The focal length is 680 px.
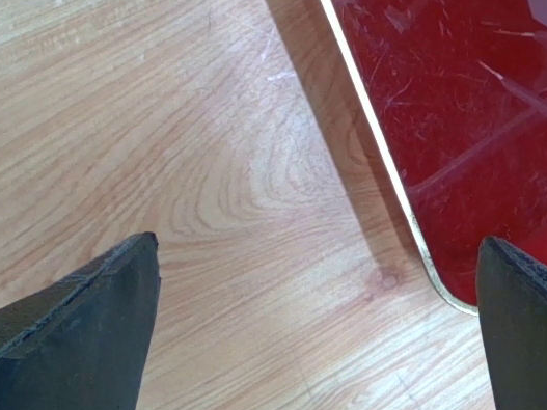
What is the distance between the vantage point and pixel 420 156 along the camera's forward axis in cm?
22.3

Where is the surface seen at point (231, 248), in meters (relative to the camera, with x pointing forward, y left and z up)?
(0.211, 0.012, -0.013)

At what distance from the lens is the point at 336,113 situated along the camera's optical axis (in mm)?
212

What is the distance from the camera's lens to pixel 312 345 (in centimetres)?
22.8

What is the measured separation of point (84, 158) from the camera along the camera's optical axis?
7.50 inches

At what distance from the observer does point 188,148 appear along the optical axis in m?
0.199

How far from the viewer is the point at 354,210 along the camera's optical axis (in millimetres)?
222

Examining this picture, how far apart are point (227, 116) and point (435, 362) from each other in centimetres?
12.0

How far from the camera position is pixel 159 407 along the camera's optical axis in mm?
214

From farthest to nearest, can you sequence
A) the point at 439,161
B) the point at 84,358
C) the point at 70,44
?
the point at 439,161 → the point at 70,44 → the point at 84,358

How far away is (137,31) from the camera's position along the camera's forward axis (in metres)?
0.188

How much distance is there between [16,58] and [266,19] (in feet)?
0.229

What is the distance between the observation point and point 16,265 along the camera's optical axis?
7.52 inches

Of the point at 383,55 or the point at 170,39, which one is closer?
the point at 170,39

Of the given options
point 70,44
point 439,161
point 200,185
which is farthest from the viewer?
point 439,161

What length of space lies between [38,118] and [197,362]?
88 mm

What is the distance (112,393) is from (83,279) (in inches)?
0.82

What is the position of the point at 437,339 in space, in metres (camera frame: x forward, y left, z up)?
(0.245, -0.060, -0.049)

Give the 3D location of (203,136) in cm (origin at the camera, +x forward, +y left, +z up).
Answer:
(20.0, 2.0, 2.0)

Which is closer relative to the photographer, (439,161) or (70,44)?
(70,44)

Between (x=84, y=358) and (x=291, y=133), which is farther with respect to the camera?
(x=291, y=133)

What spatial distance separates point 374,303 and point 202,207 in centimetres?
7.1
